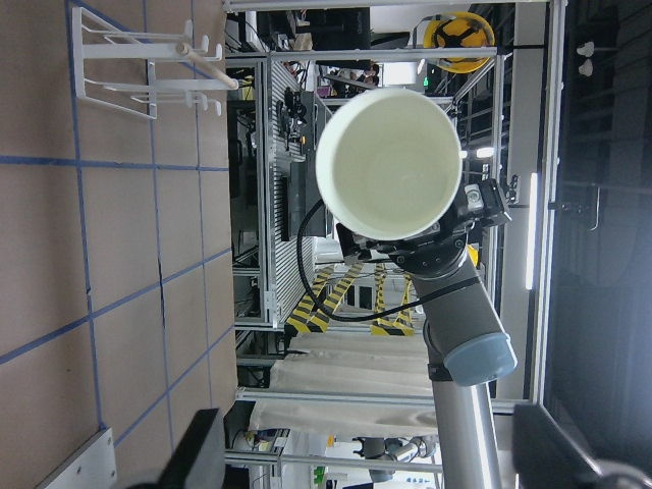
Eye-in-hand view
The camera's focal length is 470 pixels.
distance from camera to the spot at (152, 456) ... 87.2 centimeters
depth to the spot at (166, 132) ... 93.5 centimeters
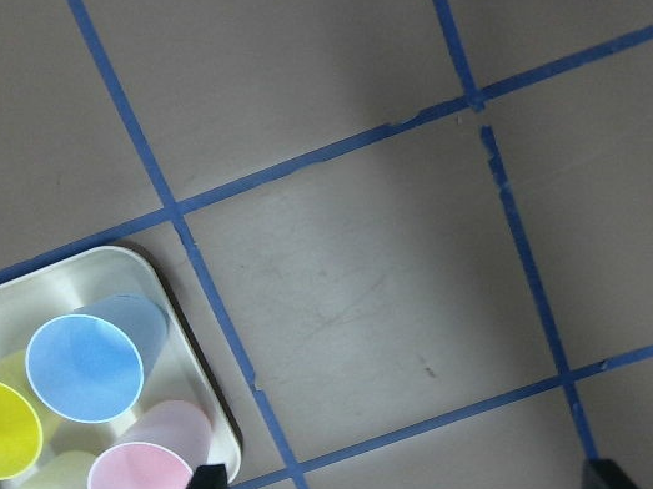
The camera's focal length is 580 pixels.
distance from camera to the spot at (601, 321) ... 45.3 centimeters
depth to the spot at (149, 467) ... 42.6 centimeters
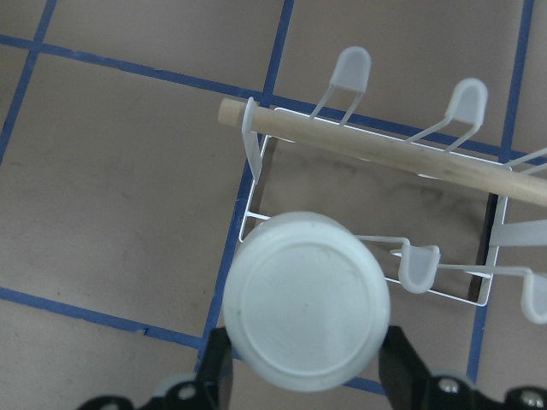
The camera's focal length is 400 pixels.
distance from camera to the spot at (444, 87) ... 39.1 centimeters
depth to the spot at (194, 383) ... 11.4 centimeters
